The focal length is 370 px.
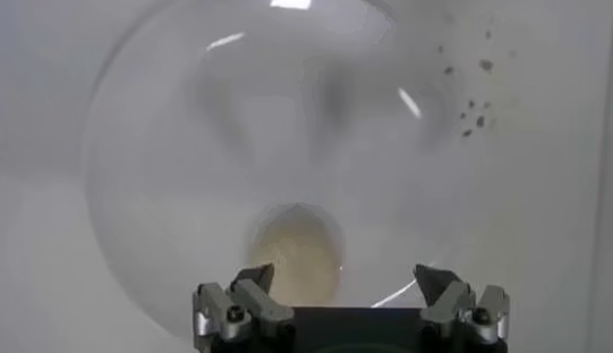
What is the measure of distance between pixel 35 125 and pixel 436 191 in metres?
0.35

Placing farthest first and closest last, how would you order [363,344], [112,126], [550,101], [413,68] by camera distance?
1. [550,101]
2. [413,68]
3. [112,126]
4. [363,344]

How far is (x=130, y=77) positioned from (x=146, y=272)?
0.16 metres

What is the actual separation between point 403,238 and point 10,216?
0.33 m

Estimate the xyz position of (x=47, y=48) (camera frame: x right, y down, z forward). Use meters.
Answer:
(-0.202, -0.100, 0.302)

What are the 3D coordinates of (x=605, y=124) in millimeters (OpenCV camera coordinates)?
(319, -56, 375)

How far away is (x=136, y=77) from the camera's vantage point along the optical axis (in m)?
0.30

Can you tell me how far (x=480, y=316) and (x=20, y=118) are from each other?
0.35m

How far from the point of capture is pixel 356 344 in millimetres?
138

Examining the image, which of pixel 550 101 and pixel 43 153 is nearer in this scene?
pixel 43 153

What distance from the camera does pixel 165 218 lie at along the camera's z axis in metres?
0.32

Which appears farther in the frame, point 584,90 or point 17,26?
point 584,90

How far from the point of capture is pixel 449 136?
1.134 ft

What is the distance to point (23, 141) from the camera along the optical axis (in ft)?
0.99

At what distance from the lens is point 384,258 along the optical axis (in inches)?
13.71

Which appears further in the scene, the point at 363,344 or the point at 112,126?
the point at 112,126

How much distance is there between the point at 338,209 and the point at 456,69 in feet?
0.58

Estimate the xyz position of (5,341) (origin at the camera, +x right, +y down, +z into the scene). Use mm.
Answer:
(-236, 129, 302)

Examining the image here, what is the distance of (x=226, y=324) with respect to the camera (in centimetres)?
14.0

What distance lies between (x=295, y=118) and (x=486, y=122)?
19.2 centimetres

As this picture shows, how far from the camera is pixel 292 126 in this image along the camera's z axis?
331 mm

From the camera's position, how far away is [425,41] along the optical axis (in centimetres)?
34.8

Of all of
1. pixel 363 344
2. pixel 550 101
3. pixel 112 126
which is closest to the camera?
pixel 363 344
